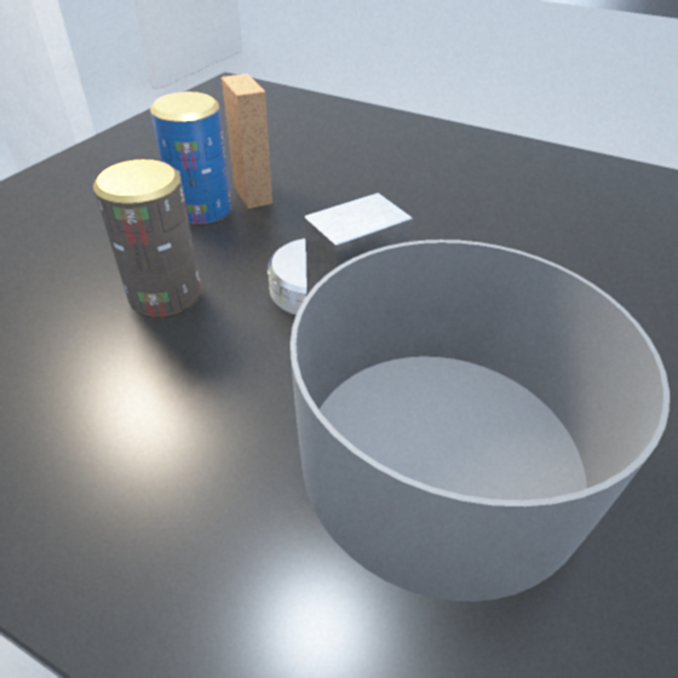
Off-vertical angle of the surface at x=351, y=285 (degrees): 1°
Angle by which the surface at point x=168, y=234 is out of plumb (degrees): 0°
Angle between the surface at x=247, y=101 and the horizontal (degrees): 89°
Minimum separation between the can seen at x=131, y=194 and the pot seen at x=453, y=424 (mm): 156 mm
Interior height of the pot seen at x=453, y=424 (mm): 111 mm
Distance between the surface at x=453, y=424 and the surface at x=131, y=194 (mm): 297 mm
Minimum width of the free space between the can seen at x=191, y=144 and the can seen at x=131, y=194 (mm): 88 mm
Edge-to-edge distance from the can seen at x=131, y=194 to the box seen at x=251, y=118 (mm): 139 mm
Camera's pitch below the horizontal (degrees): 43°
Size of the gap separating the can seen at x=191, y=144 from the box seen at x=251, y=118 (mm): 17 mm
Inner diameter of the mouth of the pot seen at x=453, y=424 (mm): 203 mm
